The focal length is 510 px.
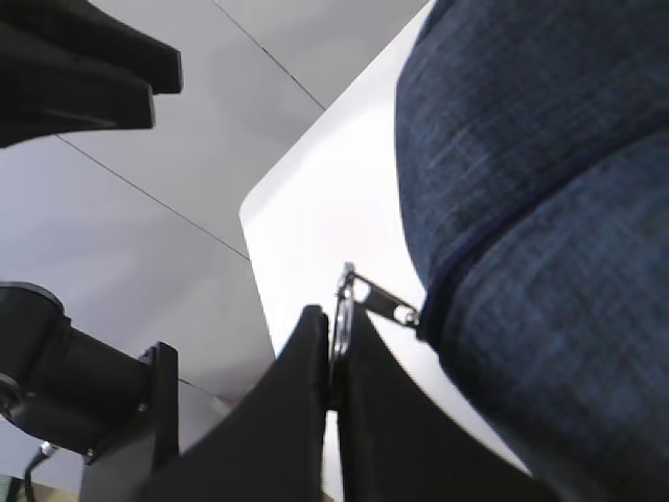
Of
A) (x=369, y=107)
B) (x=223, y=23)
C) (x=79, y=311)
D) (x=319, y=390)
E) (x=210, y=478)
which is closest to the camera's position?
(x=210, y=478)

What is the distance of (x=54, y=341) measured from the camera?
0.457m

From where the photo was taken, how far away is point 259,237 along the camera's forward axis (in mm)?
618

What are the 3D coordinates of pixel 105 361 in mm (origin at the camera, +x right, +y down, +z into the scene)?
(-218, 121, 485)

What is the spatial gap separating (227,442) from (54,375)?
452mm

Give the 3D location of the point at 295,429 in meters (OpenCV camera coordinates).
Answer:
(-0.006, 0.027, 0.072)

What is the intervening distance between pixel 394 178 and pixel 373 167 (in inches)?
1.67

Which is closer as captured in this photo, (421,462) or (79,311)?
(421,462)

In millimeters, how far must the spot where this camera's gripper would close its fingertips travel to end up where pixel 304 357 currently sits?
28

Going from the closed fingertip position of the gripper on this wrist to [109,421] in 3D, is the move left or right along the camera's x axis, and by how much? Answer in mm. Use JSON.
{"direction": "left", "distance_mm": 212}

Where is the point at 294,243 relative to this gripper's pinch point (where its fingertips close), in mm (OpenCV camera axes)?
(-45, -14, 428)

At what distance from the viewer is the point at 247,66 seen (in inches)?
43.75

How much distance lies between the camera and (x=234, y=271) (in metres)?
1.386

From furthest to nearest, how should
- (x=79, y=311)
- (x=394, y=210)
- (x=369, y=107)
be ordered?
(x=79, y=311) → (x=369, y=107) → (x=394, y=210)

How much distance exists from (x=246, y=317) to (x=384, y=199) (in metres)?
1.081

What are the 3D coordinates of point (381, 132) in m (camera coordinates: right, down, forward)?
(0.047, -0.106, 0.545)

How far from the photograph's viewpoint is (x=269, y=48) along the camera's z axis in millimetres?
1097

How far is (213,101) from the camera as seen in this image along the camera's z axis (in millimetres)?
1134

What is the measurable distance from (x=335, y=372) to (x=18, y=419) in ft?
1.512

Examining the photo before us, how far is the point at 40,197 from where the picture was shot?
1133 mm

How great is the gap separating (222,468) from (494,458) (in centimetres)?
3.3

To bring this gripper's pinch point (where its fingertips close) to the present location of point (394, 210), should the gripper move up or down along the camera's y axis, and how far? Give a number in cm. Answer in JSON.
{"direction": "up", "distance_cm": 4.5}

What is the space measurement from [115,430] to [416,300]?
322 mm

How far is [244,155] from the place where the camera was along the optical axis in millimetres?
1221

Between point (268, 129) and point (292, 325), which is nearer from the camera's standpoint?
point (292, 325)

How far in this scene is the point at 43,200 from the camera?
113.9cm

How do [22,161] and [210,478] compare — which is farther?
[22,161]
